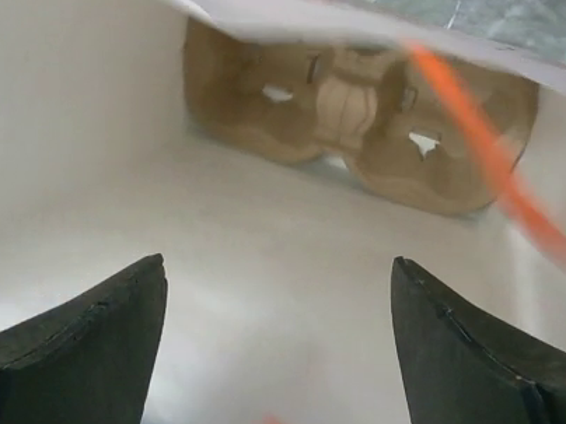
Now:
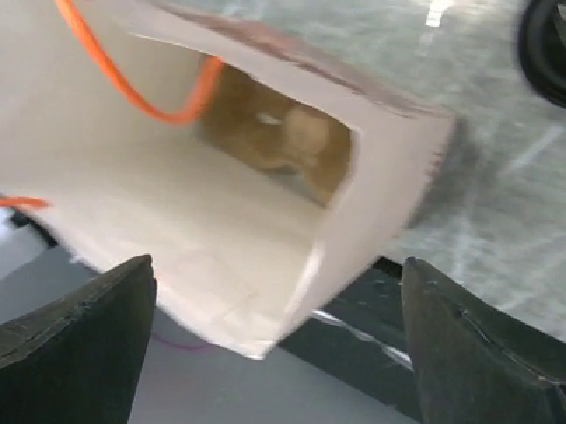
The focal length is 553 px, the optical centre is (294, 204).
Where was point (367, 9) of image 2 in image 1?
out of view
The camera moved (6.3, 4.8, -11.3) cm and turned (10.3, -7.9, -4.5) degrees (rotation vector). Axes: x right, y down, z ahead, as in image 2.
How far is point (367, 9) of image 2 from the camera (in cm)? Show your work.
In image 1: out of view, so can't triangulate
Depth by eye ≈ 46.3 cm
